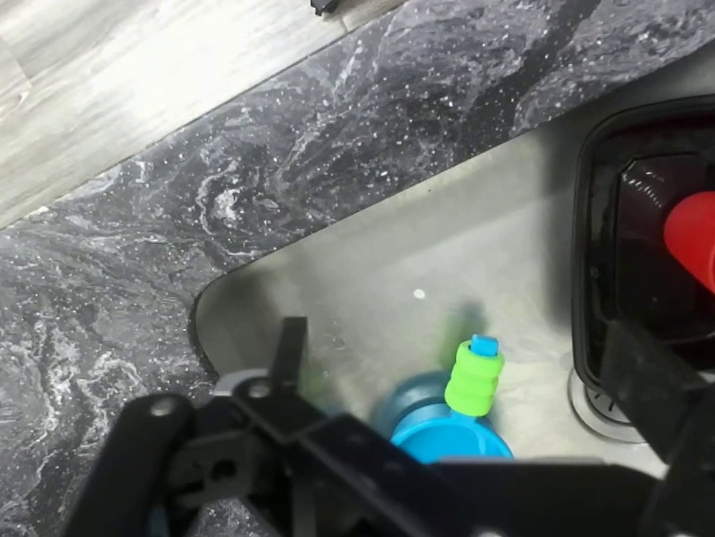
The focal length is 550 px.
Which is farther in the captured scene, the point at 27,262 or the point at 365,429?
the point at 27,262

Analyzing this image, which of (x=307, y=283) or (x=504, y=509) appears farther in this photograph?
(x=307, y=283)

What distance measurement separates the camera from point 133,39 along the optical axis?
2.956ft

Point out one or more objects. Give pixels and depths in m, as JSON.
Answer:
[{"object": "black tray", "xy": [590, 224], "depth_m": 0.423}, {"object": "pan", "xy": [452, 440], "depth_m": 0.484}]

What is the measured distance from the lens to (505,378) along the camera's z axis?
491 millimetres

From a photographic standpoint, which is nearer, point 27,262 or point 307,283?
point 27,262

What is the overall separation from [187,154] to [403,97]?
0.402 feet

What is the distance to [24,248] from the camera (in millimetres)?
336

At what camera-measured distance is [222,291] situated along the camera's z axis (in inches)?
15.77

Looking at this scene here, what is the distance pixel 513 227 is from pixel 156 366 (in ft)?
0.949

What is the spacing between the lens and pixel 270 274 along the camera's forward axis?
47.0cm

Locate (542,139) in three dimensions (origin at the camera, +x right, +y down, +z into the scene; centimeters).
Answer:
(14.2, -9.9, 42.0)

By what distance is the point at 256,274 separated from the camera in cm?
46.4

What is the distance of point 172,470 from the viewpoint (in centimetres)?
9.3

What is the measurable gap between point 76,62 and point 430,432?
85.8cm

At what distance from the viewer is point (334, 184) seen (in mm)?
298

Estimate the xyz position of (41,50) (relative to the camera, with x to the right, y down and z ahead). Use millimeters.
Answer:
(-537, -371, 934)

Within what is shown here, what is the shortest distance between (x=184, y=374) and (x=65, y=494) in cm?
14.3
